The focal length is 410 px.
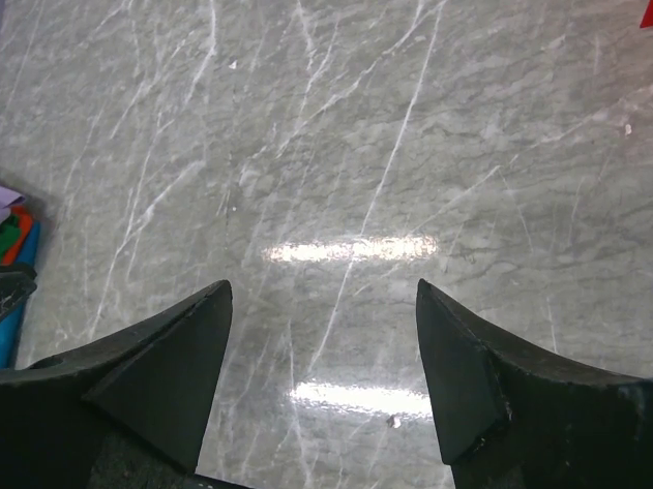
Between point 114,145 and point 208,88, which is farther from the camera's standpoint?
point 114,145

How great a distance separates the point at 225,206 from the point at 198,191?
1.68 inches

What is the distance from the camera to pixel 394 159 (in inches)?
13.30

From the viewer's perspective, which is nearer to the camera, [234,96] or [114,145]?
[234,96]

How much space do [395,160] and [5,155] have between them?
622 mm

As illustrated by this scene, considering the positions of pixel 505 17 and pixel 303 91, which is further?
pixel 303 91

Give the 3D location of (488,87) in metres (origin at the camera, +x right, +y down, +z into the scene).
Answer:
(0.126, -0.122, 0.311)

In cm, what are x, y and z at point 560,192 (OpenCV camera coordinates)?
(16.4, -3.6, 27.9)

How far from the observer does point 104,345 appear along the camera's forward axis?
90mm

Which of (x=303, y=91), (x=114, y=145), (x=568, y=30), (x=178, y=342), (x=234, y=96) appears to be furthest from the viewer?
(x=114, y=145)

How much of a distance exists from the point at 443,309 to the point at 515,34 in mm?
289

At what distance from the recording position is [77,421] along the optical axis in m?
0.064

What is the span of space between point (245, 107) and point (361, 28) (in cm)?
13.8

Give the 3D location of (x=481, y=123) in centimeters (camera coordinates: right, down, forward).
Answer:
(12.0, -9.4, 31.0)

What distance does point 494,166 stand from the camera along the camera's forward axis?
30.1 cm

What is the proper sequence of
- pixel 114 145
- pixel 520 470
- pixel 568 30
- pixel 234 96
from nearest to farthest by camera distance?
1. pixel 520 470
2. pixel 568 30
3. pixel 234 96
4. pixel 114 145

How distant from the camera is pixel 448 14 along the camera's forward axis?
0.334 metres

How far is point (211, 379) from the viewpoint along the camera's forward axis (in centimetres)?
12.9

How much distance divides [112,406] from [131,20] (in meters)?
0.597

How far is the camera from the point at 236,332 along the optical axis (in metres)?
0.386

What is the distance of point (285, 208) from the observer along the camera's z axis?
380 millimetres

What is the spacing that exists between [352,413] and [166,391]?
10.13 inches

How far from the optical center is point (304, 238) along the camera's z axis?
14.41 inches
